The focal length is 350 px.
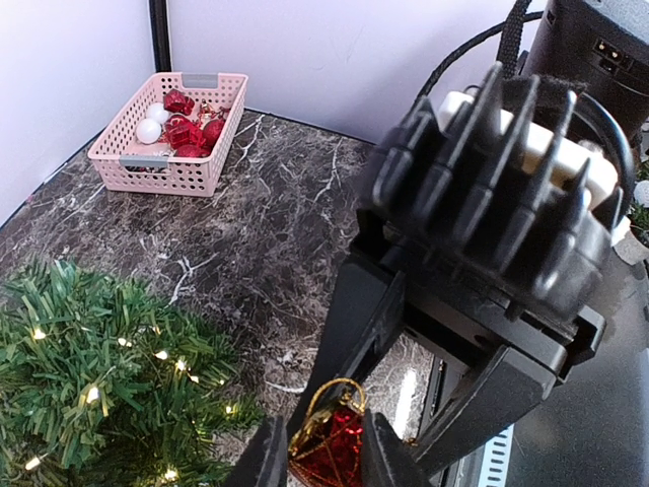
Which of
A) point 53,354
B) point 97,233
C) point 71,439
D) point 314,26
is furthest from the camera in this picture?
point 314,26

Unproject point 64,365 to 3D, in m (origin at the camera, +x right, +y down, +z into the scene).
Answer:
(-0.117, 0.056, 0.126)

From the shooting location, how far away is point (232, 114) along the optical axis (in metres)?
0.532

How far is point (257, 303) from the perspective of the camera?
42.0 cm

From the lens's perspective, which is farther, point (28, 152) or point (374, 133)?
point (374, 133)

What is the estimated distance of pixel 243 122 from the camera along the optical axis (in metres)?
0.662

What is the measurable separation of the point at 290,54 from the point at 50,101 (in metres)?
0.492

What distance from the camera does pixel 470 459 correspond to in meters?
0.316

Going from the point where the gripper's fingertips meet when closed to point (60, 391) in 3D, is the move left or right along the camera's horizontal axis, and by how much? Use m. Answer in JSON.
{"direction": "left", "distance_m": 0.112}

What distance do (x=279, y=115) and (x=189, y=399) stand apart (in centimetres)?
73.0

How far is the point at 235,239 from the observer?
18.77 inches

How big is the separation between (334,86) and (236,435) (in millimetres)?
648

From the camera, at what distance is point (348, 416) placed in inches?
4.18

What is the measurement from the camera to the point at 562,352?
8.5 cm

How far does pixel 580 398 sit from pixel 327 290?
0.409 metres

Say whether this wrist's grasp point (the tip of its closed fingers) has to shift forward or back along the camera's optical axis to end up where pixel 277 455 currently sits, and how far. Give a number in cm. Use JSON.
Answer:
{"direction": "back", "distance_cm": 2.3}

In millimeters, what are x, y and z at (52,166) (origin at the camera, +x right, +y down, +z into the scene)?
(-522, -154, 540)

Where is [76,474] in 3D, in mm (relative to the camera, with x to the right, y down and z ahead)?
(-107, 102, 105)

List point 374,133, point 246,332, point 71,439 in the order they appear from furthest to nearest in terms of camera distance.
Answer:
1. point 374,133
2. point 246,332
3. point 71,439

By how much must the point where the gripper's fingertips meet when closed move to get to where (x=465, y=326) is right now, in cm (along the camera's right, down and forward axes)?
(4.6, -2.8, 1.1)

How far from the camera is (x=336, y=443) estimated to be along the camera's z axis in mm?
100

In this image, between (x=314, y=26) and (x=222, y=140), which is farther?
(x=314, y=26)

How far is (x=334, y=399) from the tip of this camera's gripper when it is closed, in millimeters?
17

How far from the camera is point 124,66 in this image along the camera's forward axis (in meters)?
0.629

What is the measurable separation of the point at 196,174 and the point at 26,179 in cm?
36.9

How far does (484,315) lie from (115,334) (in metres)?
0.164

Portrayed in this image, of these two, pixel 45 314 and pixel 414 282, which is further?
pixel 45 314
